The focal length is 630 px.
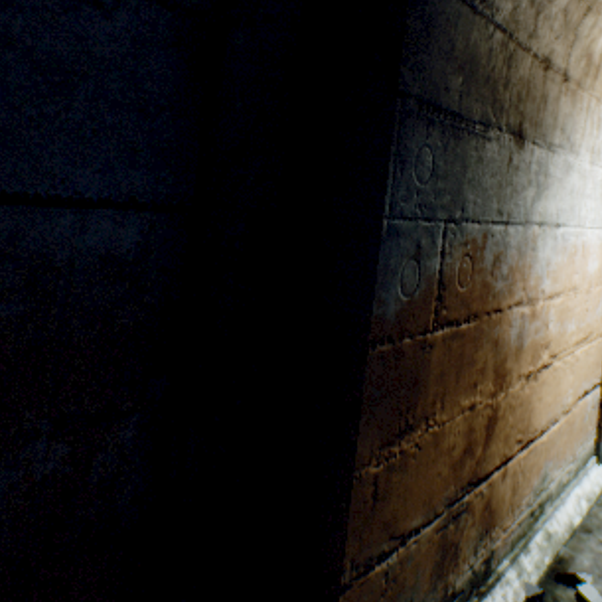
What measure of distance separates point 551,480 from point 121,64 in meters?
3.09

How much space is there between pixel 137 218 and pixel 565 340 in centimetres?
268

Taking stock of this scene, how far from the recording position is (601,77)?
290cm

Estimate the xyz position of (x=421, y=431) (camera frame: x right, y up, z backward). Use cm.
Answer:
(38, -38, -203)

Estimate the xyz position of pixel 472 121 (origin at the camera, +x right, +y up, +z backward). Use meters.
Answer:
(0.56, 0.59, -1.93)

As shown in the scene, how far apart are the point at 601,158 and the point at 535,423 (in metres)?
1.48

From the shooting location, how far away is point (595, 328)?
3643 millimetres

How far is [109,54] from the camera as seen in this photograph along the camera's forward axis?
0.95m

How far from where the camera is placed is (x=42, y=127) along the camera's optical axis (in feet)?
2.98

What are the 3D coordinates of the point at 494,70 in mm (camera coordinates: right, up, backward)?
(659, 786, -1981)

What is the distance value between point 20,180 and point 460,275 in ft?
4.82

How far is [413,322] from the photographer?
1.86 m

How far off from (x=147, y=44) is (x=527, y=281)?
2026 millimetres

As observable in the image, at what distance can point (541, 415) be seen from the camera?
9.90ft

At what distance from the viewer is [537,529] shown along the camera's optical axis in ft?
10.4

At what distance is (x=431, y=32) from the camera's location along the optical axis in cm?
163

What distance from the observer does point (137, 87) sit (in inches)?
39.4
